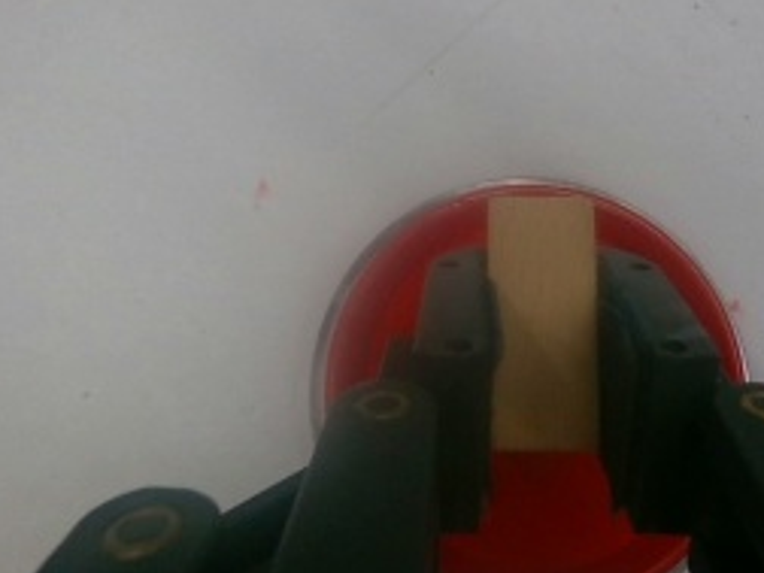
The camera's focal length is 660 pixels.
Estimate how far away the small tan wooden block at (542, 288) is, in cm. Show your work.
Real size ≈ 3.5 cm
Edges: (542, 198), (542, 450)
Size in pixels = 450 - 198 = 252 px
Distance = focal length × real size / size in pixels = 660 × 3.5 / 252 = 9.2 cm
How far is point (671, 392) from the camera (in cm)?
7.6
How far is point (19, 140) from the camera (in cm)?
13.0
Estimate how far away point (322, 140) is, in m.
0.14
